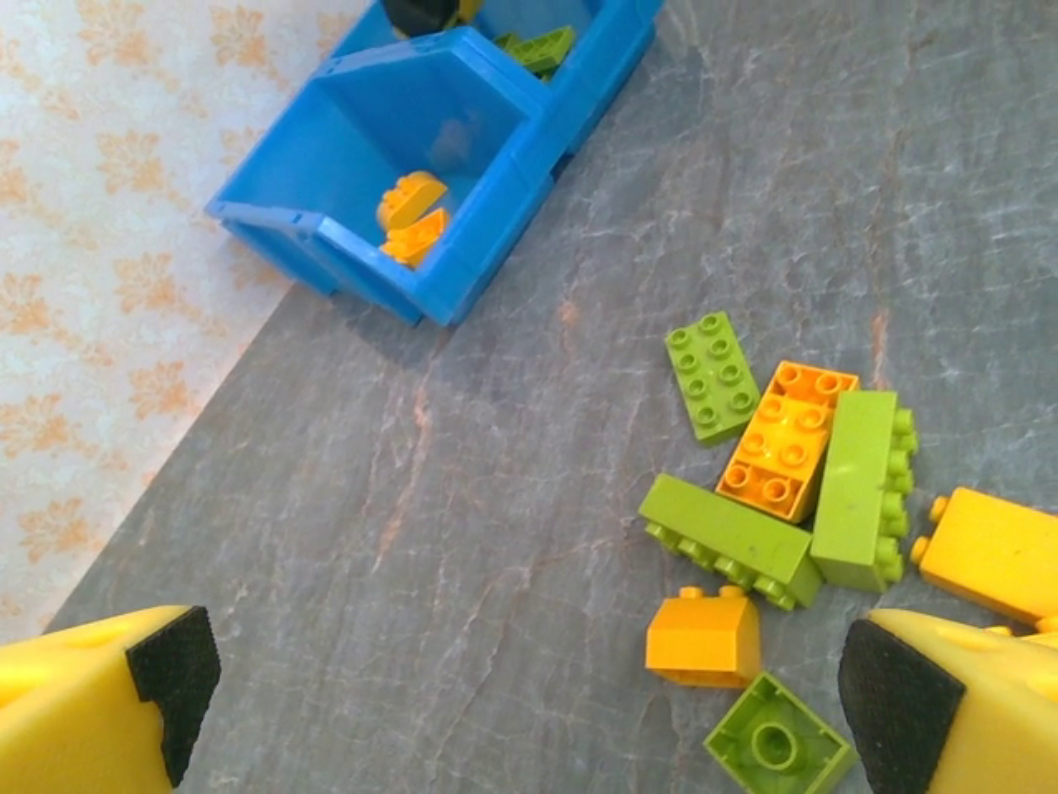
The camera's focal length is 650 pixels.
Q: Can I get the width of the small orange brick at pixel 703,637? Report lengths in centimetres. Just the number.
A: 4.2
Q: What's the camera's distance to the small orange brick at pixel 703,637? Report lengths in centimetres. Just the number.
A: 21.9
